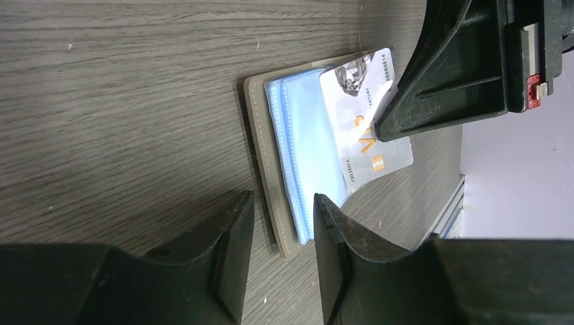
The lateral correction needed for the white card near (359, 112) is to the right.
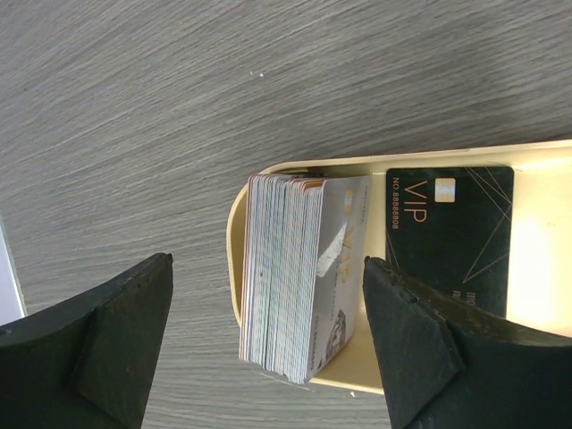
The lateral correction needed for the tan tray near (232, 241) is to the left.
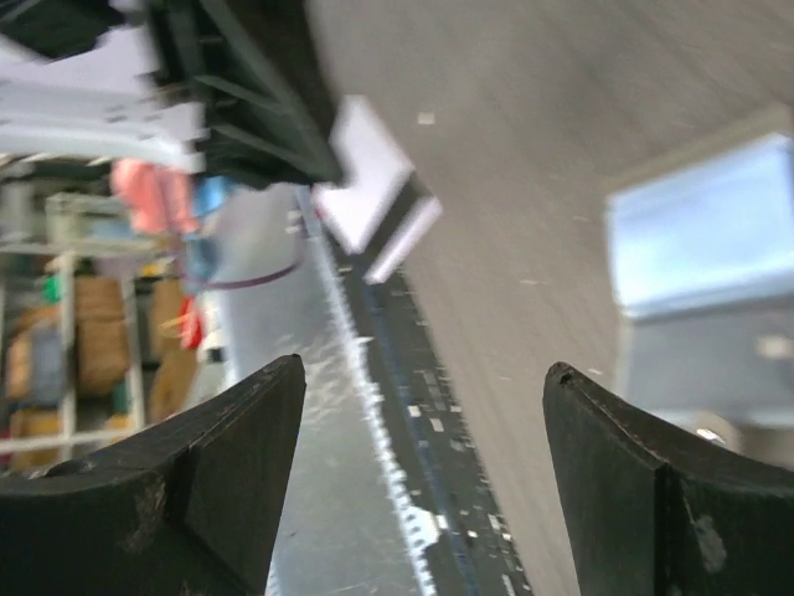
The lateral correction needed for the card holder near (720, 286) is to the right.
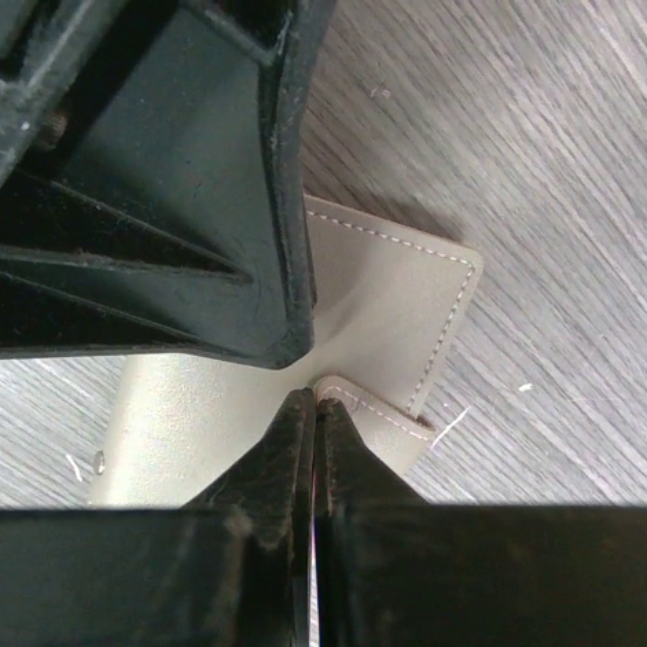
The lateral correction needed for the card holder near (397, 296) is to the right.
